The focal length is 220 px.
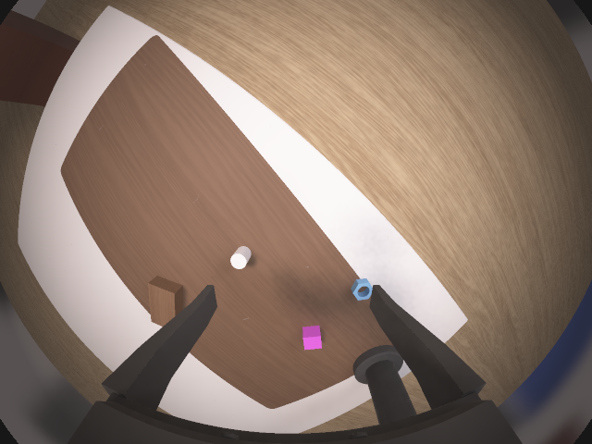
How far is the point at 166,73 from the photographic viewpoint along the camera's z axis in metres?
0.226

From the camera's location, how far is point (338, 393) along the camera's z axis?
342 mm

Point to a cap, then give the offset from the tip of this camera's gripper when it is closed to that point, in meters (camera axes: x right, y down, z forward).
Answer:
(240, 257), offset (-0.062, -0.009, 0.111)

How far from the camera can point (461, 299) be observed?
997 mm

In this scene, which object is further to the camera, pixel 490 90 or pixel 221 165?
pixel 490 90

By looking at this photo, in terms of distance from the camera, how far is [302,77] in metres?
0.780

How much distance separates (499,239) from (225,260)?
1.453 meters

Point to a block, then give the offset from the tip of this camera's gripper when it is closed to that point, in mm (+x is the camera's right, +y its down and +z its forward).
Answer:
(312, 338), offset (24, 111, 140)

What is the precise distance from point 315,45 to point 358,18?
28.9 cm

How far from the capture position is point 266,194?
0.860 ft

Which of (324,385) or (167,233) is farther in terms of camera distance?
(324,385)

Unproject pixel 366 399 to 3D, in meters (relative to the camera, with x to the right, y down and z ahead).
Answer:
(0.151, 0.379, 0.349)

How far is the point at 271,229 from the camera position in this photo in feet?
0.889

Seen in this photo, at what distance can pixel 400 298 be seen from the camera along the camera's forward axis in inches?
11.57

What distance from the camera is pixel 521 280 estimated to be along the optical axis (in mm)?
989

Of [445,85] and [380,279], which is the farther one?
[445,85]

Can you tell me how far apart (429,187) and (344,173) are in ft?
1.353

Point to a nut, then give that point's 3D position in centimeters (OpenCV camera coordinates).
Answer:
(363,293), at (9.2, 9.8, 28.3)

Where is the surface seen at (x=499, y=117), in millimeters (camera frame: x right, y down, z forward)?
(1165, -600, 774)

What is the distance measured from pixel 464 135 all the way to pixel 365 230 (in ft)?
3.347
